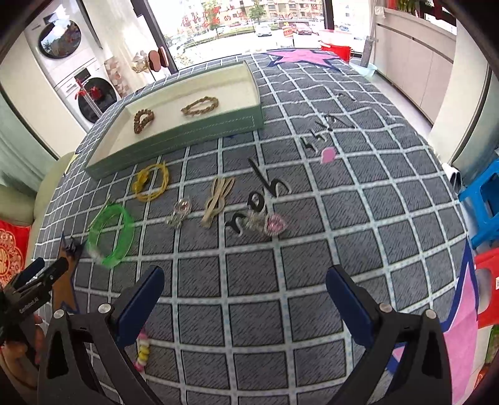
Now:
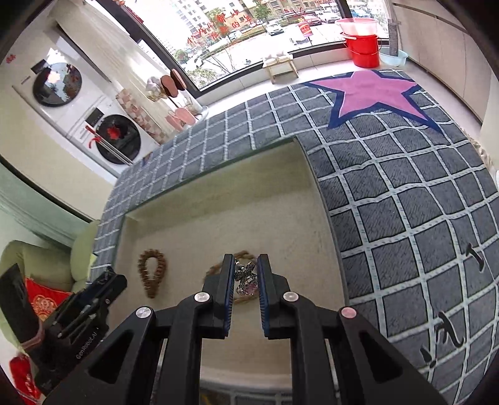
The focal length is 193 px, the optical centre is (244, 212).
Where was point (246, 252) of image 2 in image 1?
[209, 97]
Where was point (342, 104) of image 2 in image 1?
[279, 60]
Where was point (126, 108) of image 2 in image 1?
[111, 74]
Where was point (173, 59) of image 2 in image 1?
[162, 38]
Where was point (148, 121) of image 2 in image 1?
[126, 91]
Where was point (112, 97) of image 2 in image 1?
[101, 62]
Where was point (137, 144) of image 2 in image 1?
hidden
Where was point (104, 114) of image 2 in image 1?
[90, 75]
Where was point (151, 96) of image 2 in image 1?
[135, 67]
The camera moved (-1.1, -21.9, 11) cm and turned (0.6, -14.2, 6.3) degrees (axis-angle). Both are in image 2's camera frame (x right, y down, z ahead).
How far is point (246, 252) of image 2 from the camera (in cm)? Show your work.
Match in image 1: (209, 97)
Lens distortion: too large to triangulate
Estimated depth ≈ 17.0 cm
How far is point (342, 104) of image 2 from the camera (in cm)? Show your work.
Match in image 1: (279, 60)
Lens distortion: too large to triangulate
Estimated depth ≈ 20.9 cm
